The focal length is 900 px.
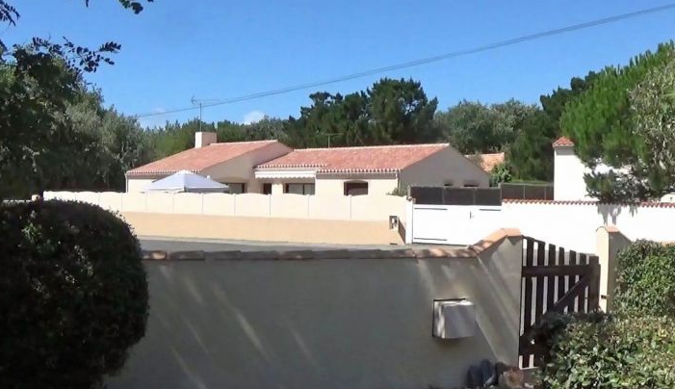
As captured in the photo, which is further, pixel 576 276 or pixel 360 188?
pixel 360 188

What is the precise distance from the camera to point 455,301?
26.3ft

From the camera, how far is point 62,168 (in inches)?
237

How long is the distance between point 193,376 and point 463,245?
21838mm

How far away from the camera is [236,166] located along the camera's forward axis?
47.9m

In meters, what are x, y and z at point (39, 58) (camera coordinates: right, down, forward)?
(-2.08, -0.95, 6.22)

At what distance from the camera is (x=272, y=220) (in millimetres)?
34466

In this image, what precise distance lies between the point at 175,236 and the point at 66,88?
3180 centimetres

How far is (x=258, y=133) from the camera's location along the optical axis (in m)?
78.0

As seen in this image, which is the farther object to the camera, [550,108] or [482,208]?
[550,108]

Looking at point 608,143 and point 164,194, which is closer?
point 608,143

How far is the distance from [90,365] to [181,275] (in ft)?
4.89

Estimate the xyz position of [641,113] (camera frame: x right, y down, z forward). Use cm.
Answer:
(391, -105, 1164)

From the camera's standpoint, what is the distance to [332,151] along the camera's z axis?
47146 millimetres

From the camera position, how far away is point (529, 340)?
8.37 metres

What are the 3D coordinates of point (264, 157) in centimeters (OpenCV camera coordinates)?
(-400, -203, 4904)

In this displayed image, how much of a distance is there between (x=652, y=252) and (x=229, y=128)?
70169mm

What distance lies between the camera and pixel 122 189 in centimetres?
5596

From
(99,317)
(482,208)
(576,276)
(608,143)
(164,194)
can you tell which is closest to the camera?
(99,317)

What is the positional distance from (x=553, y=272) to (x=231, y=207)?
28024 millimetres

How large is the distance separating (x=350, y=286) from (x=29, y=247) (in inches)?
118

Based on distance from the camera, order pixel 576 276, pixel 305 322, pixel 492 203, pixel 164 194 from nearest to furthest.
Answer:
1. pixel 305 322
2. pixel 576 276
3. pixel 492 203
4. pixel 164 194

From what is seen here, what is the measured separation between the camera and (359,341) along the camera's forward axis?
7.59 meters
